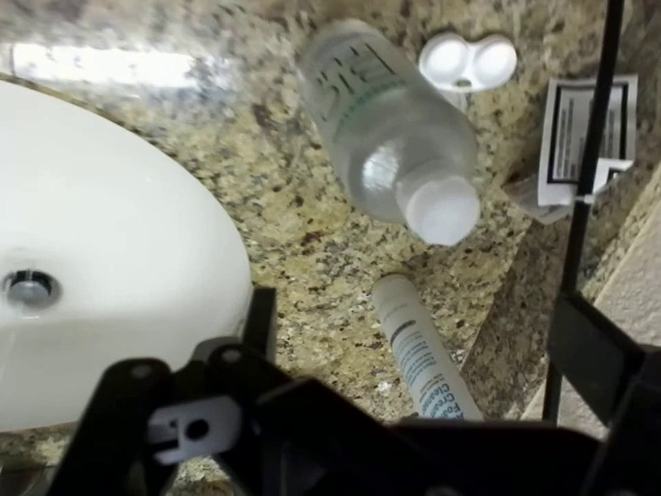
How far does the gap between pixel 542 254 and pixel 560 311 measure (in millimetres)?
274

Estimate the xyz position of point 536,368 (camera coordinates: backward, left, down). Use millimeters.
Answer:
(-418, -170, 100)

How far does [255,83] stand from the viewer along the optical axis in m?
0.302

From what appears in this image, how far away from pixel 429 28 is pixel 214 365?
0.264m

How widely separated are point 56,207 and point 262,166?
0.443 ft

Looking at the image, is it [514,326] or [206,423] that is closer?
[206,423]

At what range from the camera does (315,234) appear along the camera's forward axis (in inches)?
14.99

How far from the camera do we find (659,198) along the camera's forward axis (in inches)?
12.79

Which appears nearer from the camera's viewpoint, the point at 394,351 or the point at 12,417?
the point at 394,351

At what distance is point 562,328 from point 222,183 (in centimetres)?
24.3

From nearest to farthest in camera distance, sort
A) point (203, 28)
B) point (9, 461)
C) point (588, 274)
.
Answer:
point (203, 28) → point (588, 274) → point (9, 461)

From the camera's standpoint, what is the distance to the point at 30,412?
0.445 meters

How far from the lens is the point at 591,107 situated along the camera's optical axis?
34.2 centimetres

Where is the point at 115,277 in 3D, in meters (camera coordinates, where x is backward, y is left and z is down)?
(-0.369, 0.158, 0.022)

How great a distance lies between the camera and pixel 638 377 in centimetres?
10.6

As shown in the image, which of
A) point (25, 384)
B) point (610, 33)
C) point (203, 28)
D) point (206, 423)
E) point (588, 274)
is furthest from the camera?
point (25, 384)

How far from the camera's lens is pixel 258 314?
0.447 ft

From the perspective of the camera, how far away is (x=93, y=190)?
32.3 cm

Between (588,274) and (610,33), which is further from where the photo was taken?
(588,274)

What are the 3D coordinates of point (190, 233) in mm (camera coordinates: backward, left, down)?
(-358, 99, -11)

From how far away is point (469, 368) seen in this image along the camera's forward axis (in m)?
0.515

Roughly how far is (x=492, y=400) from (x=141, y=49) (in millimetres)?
413

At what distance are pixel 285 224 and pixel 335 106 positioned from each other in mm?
153
